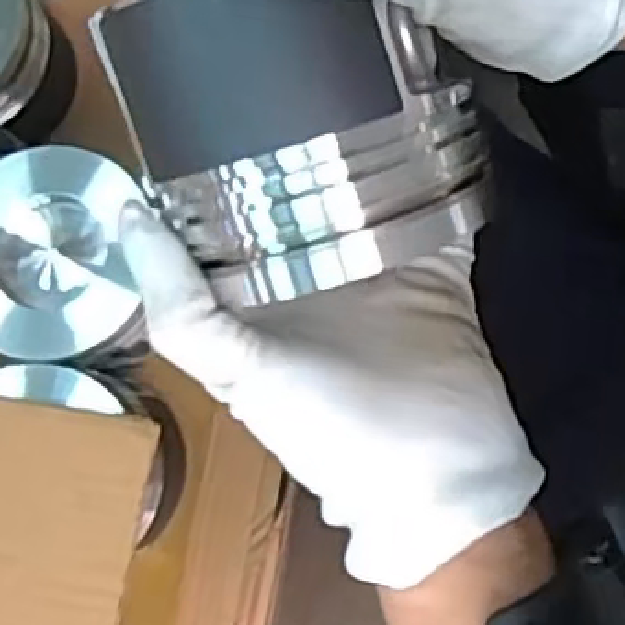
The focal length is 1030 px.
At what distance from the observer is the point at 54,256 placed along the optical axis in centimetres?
56.6

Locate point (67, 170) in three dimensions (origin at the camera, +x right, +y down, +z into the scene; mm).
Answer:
(-131, -77, 560)

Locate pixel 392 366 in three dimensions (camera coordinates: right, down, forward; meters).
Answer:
(0.026, 0.017, 0.330)

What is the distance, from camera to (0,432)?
53.6 centimetres

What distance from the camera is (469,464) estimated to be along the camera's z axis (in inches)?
12.44

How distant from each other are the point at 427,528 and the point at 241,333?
0.260 ft

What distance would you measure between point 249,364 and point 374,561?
2.69 inches

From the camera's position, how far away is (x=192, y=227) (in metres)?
0.315

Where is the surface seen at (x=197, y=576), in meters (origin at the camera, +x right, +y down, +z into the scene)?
(-0.066, 0.153, 0.636)

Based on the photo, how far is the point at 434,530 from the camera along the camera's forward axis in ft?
1.015

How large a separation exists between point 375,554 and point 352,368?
0.055 m

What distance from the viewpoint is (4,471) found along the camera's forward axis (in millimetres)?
534

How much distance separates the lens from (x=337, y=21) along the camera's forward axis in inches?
11.19

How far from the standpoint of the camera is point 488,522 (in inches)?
12.24

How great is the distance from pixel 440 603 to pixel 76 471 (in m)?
0.272

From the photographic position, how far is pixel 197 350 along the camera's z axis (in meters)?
0.314
